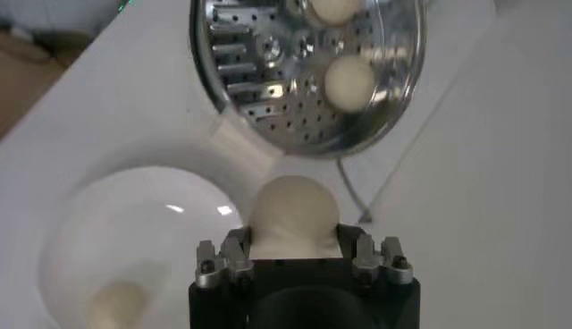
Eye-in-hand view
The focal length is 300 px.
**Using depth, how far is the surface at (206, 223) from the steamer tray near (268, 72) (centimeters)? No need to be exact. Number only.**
29

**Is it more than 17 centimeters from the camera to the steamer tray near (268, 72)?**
yes

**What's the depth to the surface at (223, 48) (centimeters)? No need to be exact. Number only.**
36

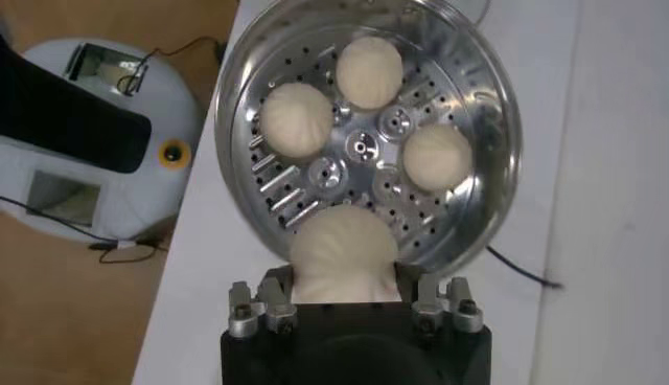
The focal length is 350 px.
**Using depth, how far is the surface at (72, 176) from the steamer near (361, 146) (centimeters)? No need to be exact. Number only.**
93

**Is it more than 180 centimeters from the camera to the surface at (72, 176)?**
no

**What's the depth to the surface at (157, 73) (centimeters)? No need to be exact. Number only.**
104

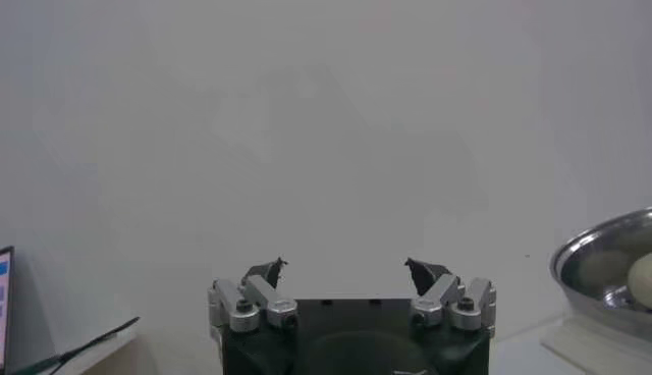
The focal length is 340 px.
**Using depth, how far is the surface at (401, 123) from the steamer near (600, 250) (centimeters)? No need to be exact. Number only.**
35

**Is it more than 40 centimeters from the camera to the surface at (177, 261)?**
yes

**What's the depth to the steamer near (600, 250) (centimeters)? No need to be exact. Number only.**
37

